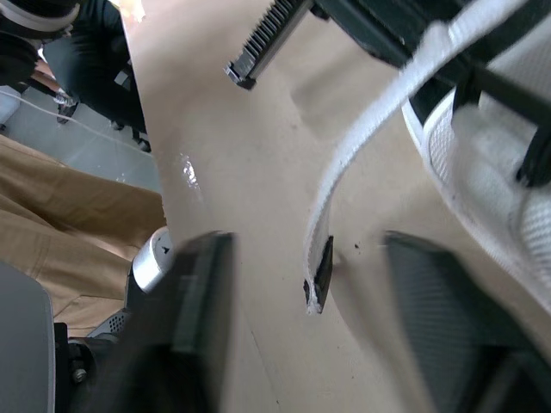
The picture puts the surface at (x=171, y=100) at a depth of 8.8 inches.
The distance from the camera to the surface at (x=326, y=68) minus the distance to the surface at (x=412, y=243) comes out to 2.9 inches.
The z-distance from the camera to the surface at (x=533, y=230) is 2.8 inches.
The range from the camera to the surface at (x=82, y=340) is 9.7 inches.
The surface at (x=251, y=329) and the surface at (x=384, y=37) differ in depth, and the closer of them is the surface at (x=384, y=37).
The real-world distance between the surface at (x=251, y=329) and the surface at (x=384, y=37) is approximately 4.6 inches.
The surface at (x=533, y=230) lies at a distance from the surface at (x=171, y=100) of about 8.3 inches.
